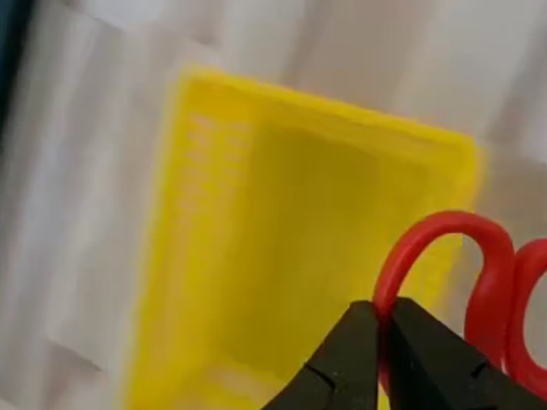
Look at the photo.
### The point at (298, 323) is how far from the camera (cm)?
Roughly 24.5cm from the viewpoint.

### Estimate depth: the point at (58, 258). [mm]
Around 293mm.

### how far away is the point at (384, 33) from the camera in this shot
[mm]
It's roughly 220mm from the lens.

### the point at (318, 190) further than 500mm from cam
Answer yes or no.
No

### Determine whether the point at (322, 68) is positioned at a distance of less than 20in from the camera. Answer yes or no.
Yes

